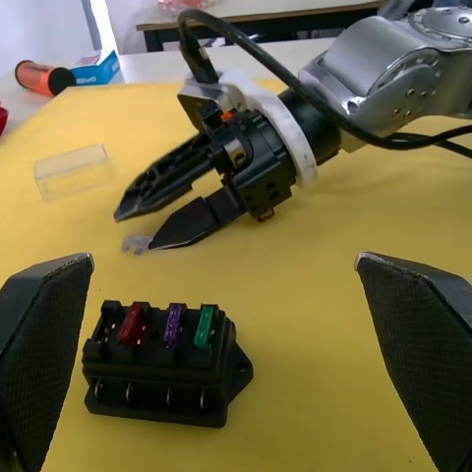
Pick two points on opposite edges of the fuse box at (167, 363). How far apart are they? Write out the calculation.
True size ≈ 5.0 cm
Opposite edges: (162, 421), (174, 303)
Apparent size = √((174 − 162)² + (421 − 303)²) = 119 px
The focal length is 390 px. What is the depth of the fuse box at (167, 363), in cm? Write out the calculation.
Distance = focal length × true size ÷ apparent size = 390 × 5.0 ÷ 119 = 16.4 cm
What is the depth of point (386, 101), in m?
0.221
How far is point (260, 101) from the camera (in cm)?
23.3
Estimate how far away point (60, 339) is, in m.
0.079
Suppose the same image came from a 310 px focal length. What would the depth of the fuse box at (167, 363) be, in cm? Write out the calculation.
Distance = focal length × true size ÷ apparent size = 310 × 5.0 ÷ 119 = 13.0 cm
